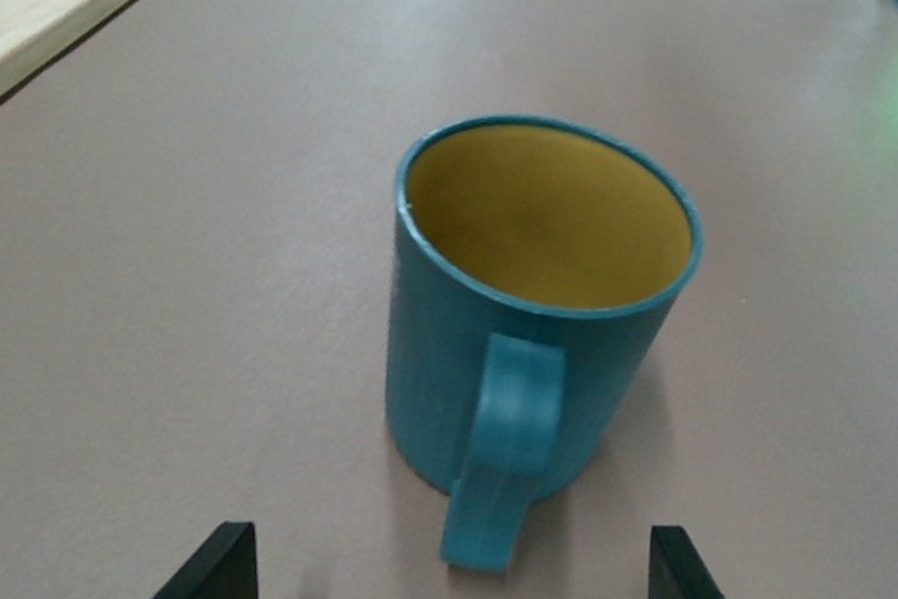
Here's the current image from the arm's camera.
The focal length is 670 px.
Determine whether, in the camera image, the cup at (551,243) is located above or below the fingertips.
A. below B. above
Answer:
B
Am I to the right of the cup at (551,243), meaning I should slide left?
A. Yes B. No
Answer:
B
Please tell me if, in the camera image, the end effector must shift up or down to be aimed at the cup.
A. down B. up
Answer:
B
